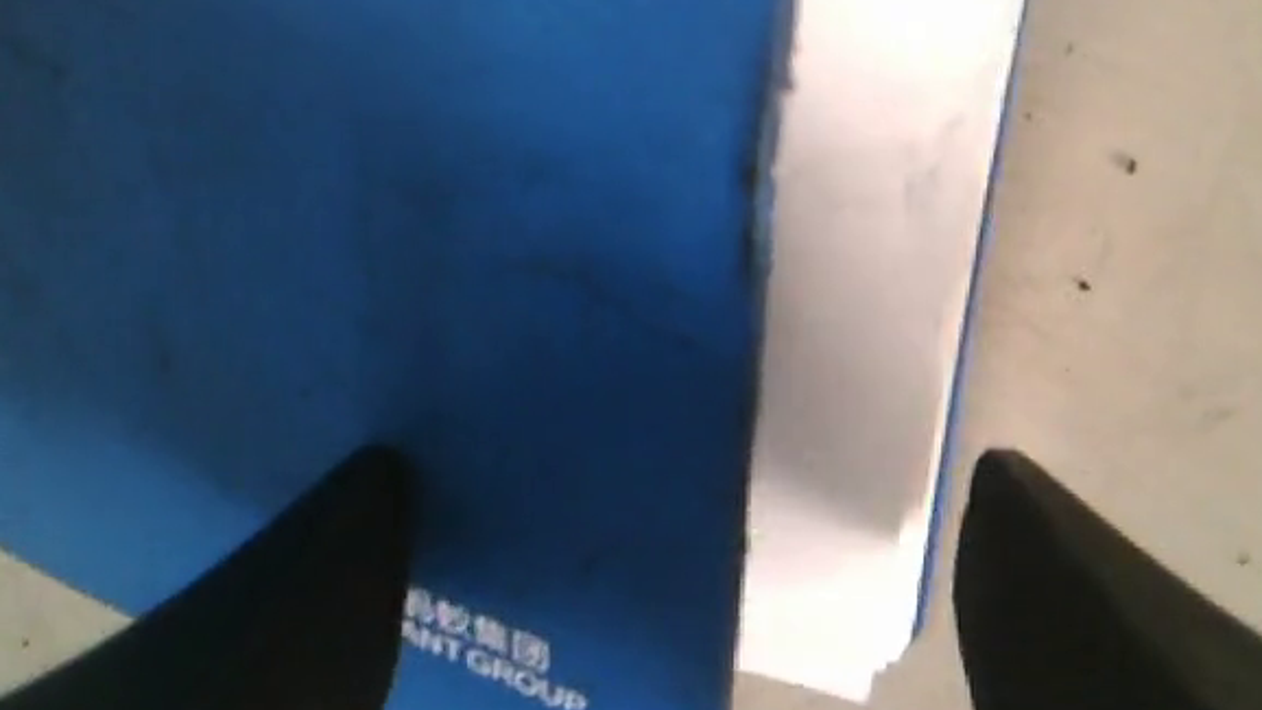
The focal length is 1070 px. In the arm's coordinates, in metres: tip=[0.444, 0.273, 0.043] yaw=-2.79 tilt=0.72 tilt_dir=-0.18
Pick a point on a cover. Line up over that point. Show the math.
Cover: at (396, 151)
Where the gripper would land: (690, 526)
Gap right in the image: about -0.020 m
Gap up in the image: about 0.040 m
Image right, in the arm's axes = (cos(yaw), sin(yaw)) = (cos(-2.79), sin(-2.79)) = (-0.939, -0.344)
Image up, in the arm's axes = (-sin(yaw), cos(yaw)) = (0.344, -0.939)
Move = gap right * image right + gap up * image up = -0.020 * (-0.939, -0.344) + 0.040 * (0.344, -0.939) = (0.033, -0.031) m
Target = tip + move = (0.444, 0.273) + (0.033, -0.031) = (0.477, 0.242) m
Distance to move = sqrt(0.033^2 + (-0.031)^2) = 0.045 m
Lined up already (within 0.02 m)? 0.045 >= 0.02, so no
